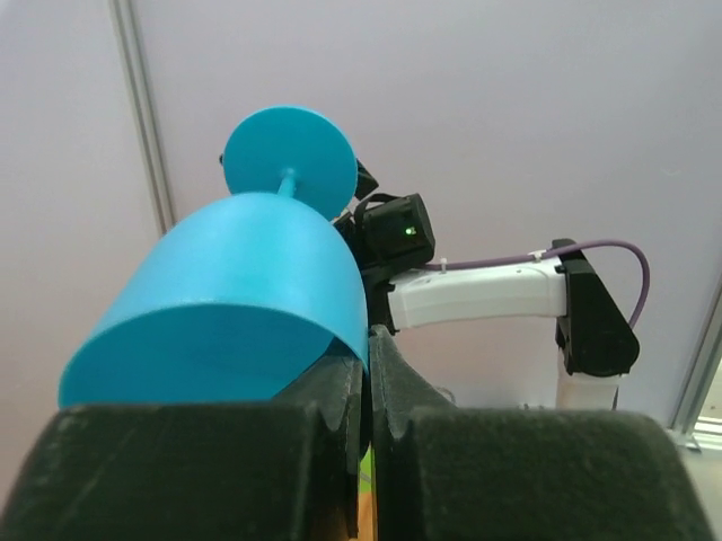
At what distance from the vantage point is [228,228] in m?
0.122

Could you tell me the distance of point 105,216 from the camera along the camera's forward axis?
2.629 ft

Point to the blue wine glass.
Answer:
[226,304]

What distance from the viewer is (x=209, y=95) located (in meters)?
0.776

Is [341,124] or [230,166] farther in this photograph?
[341,124]

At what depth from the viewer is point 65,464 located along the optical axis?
3.1 centimetres

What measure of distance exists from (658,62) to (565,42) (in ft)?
0.429

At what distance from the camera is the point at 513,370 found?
889mm

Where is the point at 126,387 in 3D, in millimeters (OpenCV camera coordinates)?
(-72, 33, 130)

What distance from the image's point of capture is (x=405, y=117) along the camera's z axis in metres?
0.718

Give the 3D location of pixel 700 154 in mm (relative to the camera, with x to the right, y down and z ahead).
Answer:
(497, -179, 651)

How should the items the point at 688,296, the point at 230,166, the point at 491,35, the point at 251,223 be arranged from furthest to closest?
the point at 688,296 → the point at 491,35 → the point at 230,166 → the point at 251,223

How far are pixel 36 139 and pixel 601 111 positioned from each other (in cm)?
92.7

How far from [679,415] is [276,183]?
915 millimetres

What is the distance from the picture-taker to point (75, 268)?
822 millimetres

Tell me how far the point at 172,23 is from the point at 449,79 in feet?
1.565

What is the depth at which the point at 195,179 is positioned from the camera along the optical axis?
33.59 inches

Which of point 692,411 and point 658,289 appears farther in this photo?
point 692,411
